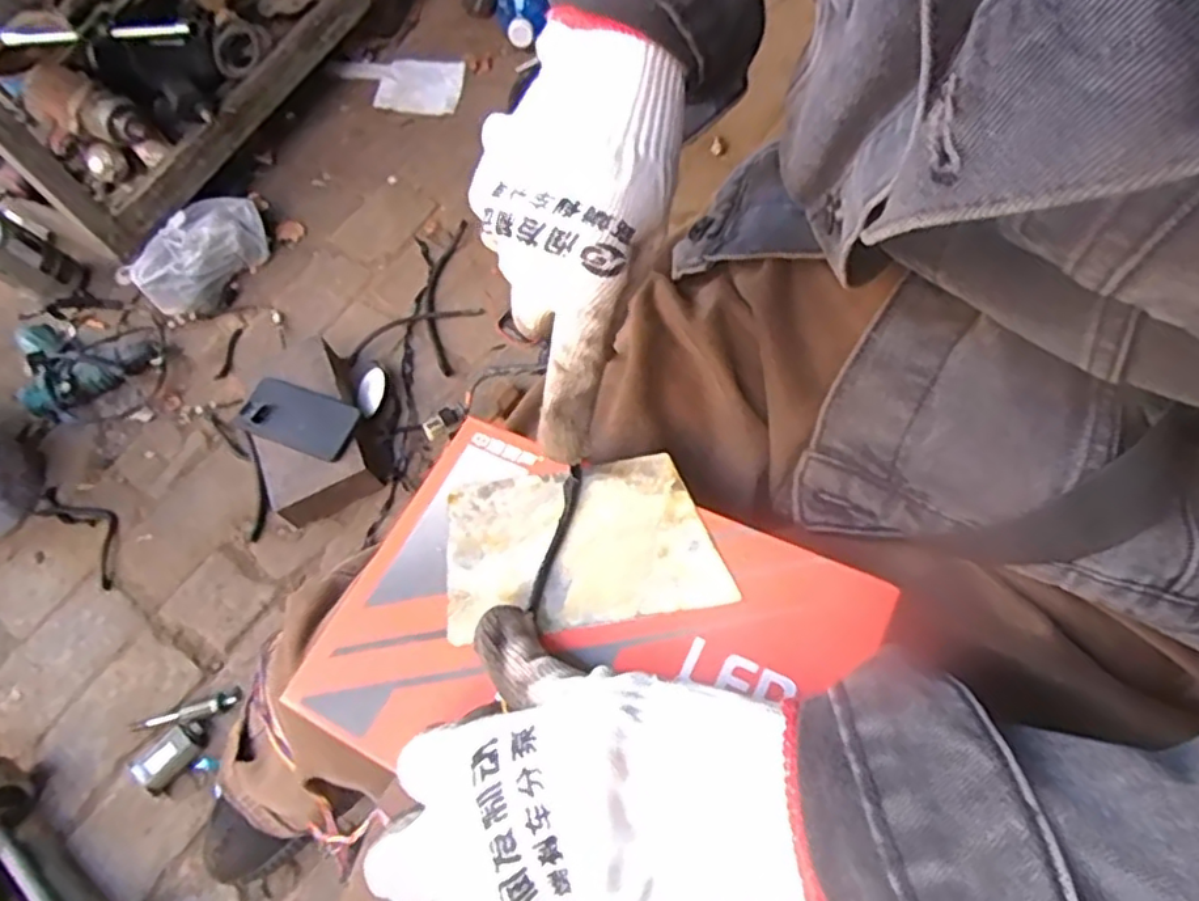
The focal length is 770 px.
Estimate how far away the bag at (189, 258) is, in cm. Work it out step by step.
Opposite edges: (253, 200), (151, 305)
True span ~ 20.6 cm
Span in the image = sqrt((253 - 151)**2 + (305 - 200)**2) = 146 px
Distance from the camera = focal length * true span / span in the image = 770 * 20.6 / 146 = 108.6 cm
